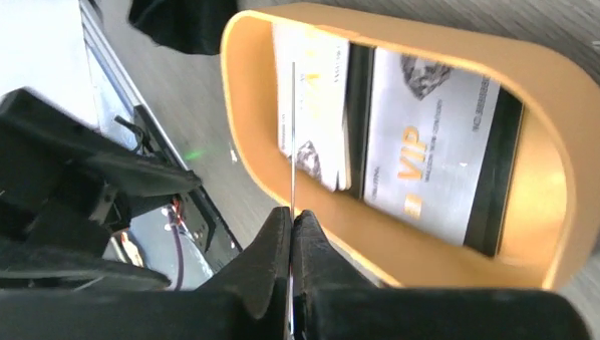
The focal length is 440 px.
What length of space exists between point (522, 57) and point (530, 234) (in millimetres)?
74

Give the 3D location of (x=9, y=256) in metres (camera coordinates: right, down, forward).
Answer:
(-0.151, 0.045, 0.224)

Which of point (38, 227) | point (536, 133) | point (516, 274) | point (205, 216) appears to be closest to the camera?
point (536, 133)

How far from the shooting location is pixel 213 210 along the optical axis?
1.550 ft

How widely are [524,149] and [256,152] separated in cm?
15.3

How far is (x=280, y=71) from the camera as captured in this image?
241mm

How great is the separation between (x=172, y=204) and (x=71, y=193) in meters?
0.304

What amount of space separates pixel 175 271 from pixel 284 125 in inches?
18.91

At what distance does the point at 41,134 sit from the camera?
240 millimetres

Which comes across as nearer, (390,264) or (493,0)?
(493,0)

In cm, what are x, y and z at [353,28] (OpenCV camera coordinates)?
(2.0, -5.3, 16.3)

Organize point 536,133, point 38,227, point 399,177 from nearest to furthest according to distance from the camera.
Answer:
1. point 536,133
2. point 399,177
3. point 38,227

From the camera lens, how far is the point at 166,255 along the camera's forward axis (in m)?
0.672

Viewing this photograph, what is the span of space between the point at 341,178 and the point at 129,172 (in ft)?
0.425

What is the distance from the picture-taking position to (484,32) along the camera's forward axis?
0.527ft

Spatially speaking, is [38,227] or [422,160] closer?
[422,160]

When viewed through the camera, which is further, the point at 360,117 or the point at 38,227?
the point at 38,227

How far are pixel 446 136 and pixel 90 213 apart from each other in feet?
0.709

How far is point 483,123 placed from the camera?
16.4 cm

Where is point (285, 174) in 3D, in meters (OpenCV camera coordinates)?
(-0.009, 0.002, 0.261)

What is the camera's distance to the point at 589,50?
0.135m

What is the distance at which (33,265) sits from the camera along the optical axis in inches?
8.91

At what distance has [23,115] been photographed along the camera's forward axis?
23.9cm
